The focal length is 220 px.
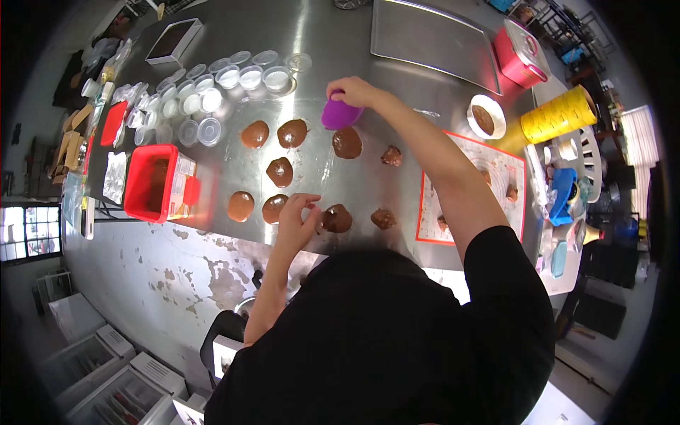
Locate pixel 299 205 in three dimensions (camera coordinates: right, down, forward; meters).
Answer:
(-0.058, -0.019, 0.375)

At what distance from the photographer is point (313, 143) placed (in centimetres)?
51.1

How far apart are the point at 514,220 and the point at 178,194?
95.4cm

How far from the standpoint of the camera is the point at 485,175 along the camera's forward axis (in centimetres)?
47.5

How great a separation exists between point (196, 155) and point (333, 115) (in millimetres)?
413

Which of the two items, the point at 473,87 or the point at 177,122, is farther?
the point at 177,122

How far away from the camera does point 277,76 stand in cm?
46.8

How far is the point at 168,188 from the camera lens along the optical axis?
0.391 metres

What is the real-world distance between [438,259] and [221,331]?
0.834 metres

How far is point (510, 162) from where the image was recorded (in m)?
0.499

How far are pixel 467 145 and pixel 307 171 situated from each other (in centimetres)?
44.7

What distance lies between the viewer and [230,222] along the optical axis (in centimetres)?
50.9

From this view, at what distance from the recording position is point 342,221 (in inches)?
19.50

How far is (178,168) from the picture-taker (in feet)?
1.392

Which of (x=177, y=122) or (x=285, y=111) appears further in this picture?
(x=177, y=122)

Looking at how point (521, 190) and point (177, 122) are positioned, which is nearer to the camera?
point (521, 190)

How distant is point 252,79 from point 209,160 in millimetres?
252

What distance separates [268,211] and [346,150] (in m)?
0.234

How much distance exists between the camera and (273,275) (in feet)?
1.164

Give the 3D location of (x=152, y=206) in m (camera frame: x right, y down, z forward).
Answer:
(-0.508, -0.027, 0.455)

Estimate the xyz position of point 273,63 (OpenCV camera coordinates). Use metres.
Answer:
(-0.176, -0.447, 0.505)
